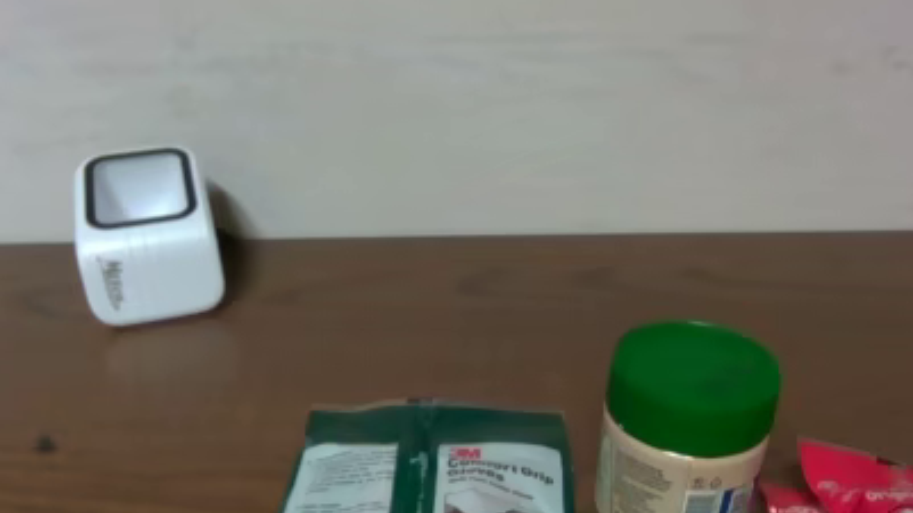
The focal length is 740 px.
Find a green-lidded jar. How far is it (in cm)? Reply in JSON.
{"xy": [695, 372], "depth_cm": 28.9}
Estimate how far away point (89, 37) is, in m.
0.547
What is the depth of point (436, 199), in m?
0.606
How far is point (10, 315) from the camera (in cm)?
52.2
